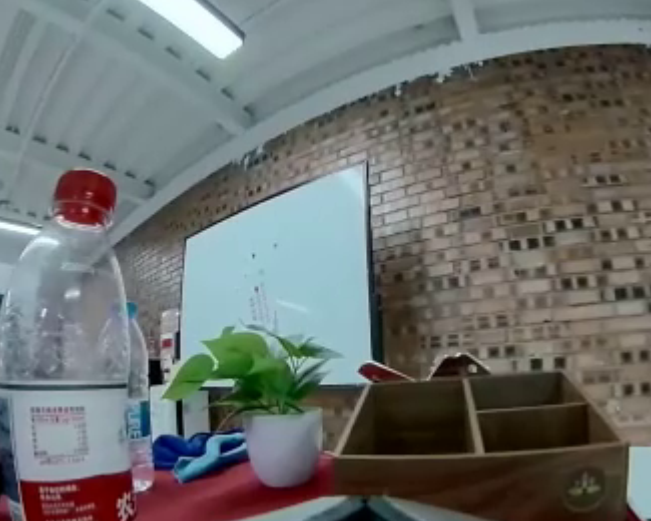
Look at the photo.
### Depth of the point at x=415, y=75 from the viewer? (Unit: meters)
1.69 m

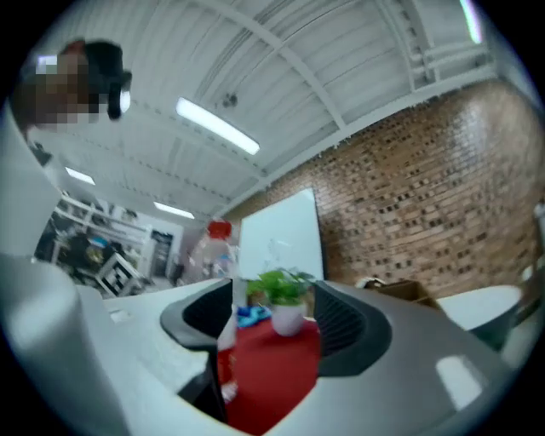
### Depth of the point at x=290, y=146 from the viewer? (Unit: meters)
2.05 m

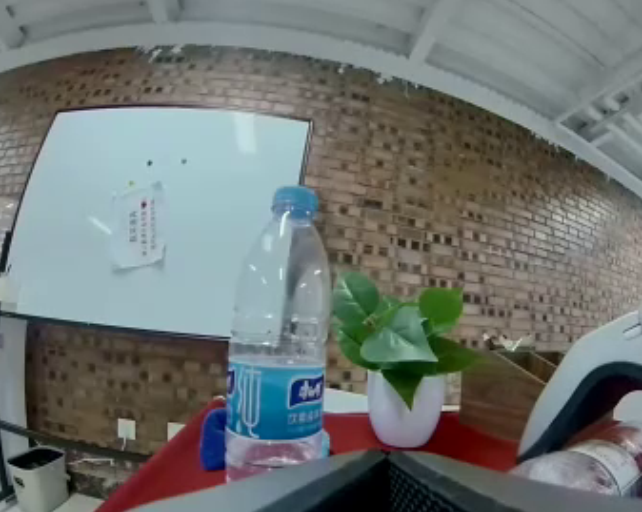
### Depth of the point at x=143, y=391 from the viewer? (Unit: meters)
1.13 m

